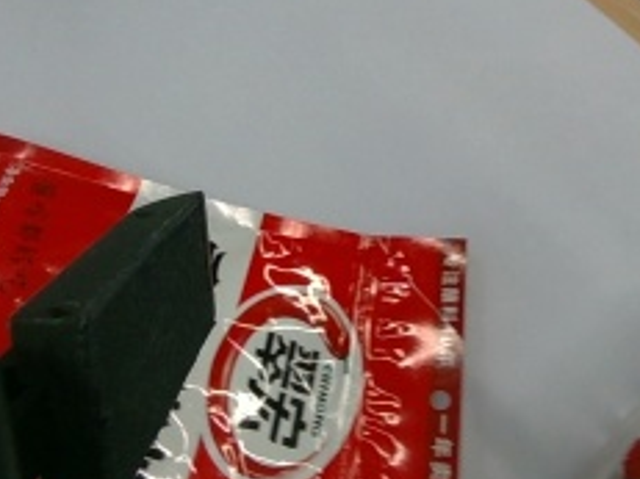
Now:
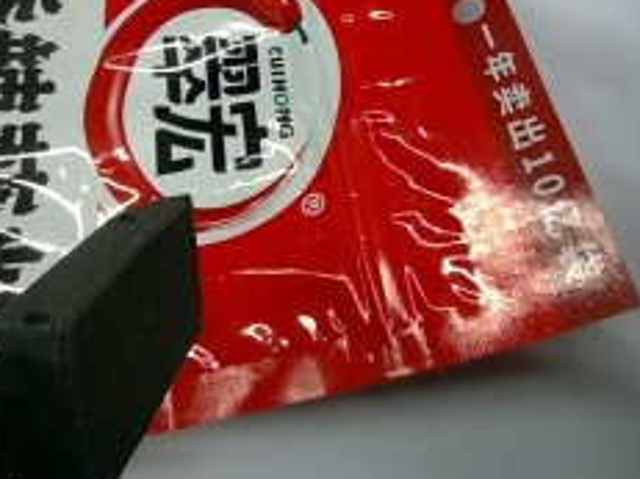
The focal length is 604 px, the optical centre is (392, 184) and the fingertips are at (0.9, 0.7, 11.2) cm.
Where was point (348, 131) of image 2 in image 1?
[350, 449]
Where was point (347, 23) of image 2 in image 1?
[373, 372]
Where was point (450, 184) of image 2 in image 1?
out of view
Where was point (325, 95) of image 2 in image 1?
[346, 417]
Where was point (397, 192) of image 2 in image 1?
out of view
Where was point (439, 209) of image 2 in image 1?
out of view
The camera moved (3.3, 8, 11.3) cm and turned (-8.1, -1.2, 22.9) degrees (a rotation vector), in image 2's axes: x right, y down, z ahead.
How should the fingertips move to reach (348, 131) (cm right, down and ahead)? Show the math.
Match in image 1: (350, 449)
Lens distortion: small
With the camera's turn undone = (350, 449) rotated by (8.1, 1.2, -22.9) degrees = (449, 348)
Disparity in y = 348 - 131 = 217 px
Pixels from centre = 348 - 184 = 164 px
Depth = (focal length * move down - pixels from centre * move ahead) / disparity = (604 * 8 - 164 * 11.3) / 217 = (4832 - 1853.2) / 217 = 2978.8 / 217 = 13.7 cm
Right of the camera = (x - centre x) * depth / focal length = (348 - 392) * 13.7 / 604 = -1.0 cm
Down from the camera = (y - centre y) * depth / focal length = (131 - 184) * 13.7 / 604 = -1.2 cm
From the fingertips = (right, down, depth) - fingertips = (-1.0, -1.2, 13.7) - (0.9, 0.7, 11.2) = (-1.9, -1.9, 2.5) cm
Between the fingers? no
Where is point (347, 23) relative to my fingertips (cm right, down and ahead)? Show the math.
Match in image 1: (373, 372)
Lens distortion: small
With the camera's turn undone = (373, 372) rotated by (8.1, 1.2, -22.9) degrees = (442, 274)
Disparity in y = 274 - 23 = 251 px
Pixels from centre = 274 - 184 = 90 px
Depth = (focal length * move down - pixels from centre * move ahead) / disparity = (604 * 8 - 90 * 11.3) / 251 = (4832 - 1017) / 251 = 3815 / 251 = 15.2 cm
Right of the camera = (x - centre x) * depth / focal length = (347 - 392) * 15.2 / 604 = -1.1 cm
Down from the camera = (y - centre y) * depth / focal length = (23 - 184) * 15.2 / 604 = -4.1 cm
From the fingertips = (right, down, depth) - fingertips = (-1.1, -4.1, 15.2) - (0.9, 0.7, 11.2) = (-2.0, -4.8, 4.0) cm
Between the fingers? no
